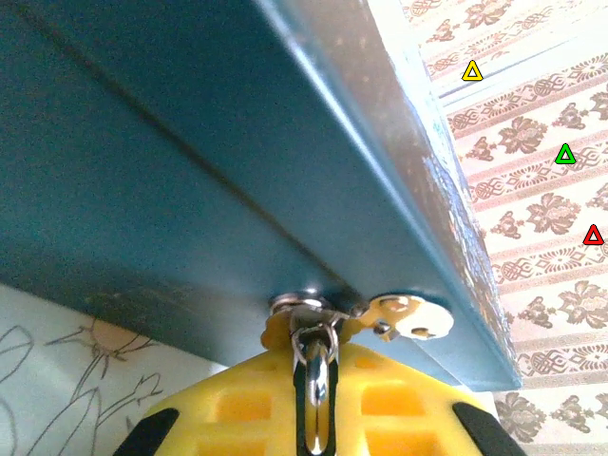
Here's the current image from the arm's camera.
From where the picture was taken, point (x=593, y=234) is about 54.0 cm away.
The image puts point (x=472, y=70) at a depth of 64.2 cm.
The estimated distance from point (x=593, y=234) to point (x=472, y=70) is 33.0 cm.
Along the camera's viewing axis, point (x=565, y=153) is 57.9 cm out.
